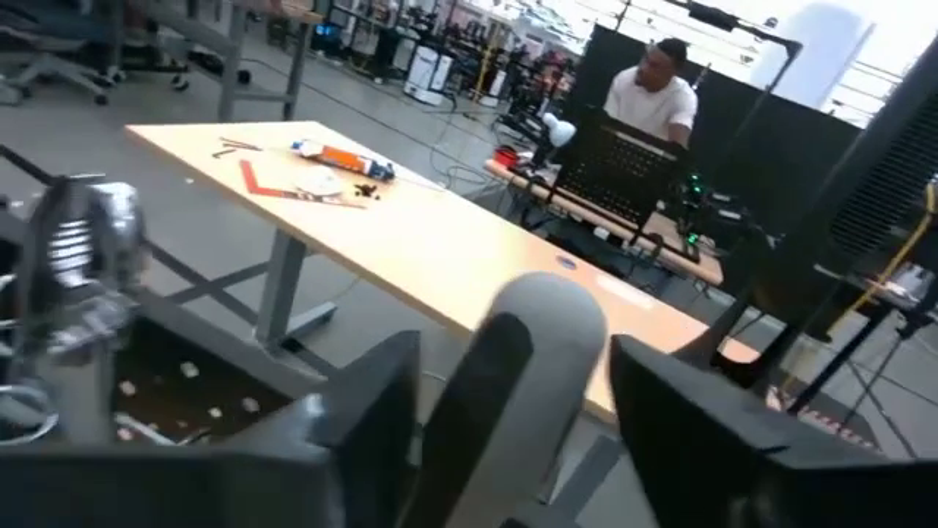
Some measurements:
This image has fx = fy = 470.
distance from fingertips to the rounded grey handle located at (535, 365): 1.7 cm
